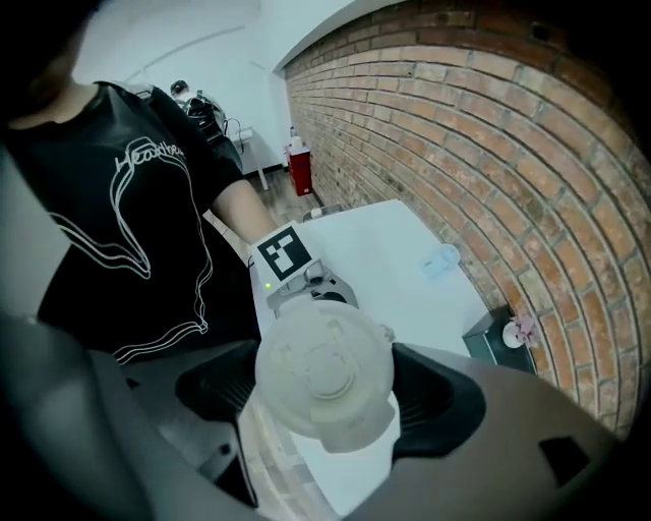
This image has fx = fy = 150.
Please identify which of the point @ (323,371) and pixel (261,161) is nearest the camera. -> Looks like the point @ (323,371).
Does pixel (332,258) appear closer to the camera than pixel (284,167) in this picture? Reply YES or NO. -> YES
Is pixel (457,328) nearer to the camera than pixel (389,378), or the other way round? -> Pixel (389,378) is nearer.
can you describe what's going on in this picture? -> a gripper is holding a round, translucent whitish object over a white table next to a brick wall. a person in a black t-shirt with white line art stands on the left, with a hand near a black and white square marker. there's also a dark box with a pink flower-like thing by the wall and a red container further back.
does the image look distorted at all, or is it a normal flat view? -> yes, it's a curved fisheye view with dark corners
